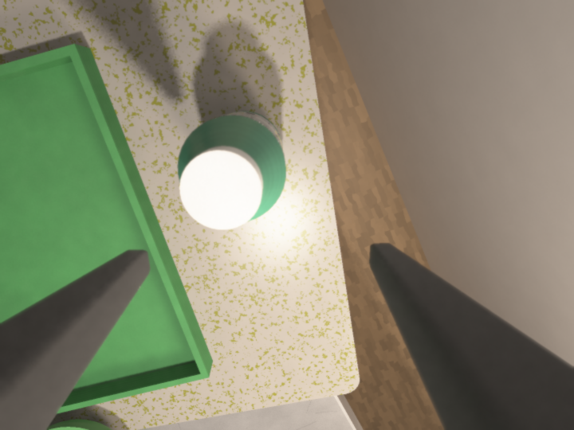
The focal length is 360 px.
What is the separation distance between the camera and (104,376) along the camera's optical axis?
0.977 feet

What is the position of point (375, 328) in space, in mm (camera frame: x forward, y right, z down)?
(1399, 345, 444)

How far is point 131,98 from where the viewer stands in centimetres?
23.5

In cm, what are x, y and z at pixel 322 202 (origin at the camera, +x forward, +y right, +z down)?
(26.1, 2.6, -0.9)

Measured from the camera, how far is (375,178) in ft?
3.991

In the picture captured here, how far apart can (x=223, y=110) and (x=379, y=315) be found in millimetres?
1296

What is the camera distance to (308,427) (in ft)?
1.070

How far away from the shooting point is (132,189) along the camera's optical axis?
9.22 inches

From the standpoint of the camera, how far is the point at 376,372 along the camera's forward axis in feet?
4.803

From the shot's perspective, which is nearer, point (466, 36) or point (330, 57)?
point (466, 36)

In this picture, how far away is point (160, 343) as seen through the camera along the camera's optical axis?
290 mm

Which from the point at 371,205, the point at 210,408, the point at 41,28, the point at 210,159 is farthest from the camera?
the point at 371,205

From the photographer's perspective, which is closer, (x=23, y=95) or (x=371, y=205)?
(x=23, y=95)

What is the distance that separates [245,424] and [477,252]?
642 millimetres

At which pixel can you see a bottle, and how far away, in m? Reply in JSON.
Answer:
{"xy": [229, 172], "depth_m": 0.130}

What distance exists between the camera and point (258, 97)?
0.780 ft

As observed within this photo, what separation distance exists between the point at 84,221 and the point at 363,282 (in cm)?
118.9

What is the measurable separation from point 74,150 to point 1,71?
5.7cm
